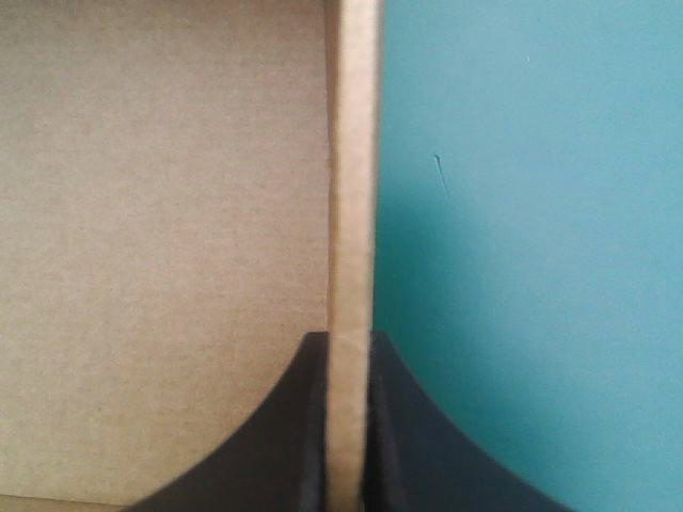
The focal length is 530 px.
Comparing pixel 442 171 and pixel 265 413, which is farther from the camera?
pixel 442 171

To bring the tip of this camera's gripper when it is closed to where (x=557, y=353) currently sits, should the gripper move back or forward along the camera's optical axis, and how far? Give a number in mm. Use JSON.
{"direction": "forward", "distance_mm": 114}

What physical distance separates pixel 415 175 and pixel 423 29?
0.086 m

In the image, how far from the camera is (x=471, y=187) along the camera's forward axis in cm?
26.5

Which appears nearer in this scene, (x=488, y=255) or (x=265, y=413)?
(x=265, y=413)

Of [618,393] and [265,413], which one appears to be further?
[618,393]

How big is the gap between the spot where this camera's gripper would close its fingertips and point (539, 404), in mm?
147

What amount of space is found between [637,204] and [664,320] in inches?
2.07

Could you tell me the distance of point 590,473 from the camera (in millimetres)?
222

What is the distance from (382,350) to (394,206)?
0.172m

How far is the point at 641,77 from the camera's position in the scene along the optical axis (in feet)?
0.837

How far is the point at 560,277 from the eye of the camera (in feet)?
0.799

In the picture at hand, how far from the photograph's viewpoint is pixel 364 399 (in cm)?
8.2

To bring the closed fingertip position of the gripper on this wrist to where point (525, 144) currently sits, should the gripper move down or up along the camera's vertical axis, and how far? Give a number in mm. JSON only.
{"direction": "up", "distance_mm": 75}

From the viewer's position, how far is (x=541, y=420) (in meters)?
0.232

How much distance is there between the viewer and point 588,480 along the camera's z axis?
0.728ft

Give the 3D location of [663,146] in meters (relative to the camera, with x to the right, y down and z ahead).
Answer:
(0.148, -0.039, 0.245)

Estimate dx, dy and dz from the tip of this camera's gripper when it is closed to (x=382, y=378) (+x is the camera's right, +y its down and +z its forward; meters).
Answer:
(0.006, -0.006, -0.027)

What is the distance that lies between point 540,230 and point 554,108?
0.063 m

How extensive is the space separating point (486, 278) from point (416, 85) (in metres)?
0.111

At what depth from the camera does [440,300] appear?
0.256 metres

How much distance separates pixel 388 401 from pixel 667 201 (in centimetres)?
20.9

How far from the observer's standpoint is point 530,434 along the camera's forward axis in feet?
0.761

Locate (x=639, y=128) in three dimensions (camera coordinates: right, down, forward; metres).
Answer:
(0.140, -0.048, 0.250)

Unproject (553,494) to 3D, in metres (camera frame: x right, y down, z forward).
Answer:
(0.090, 0.111, 0.224)
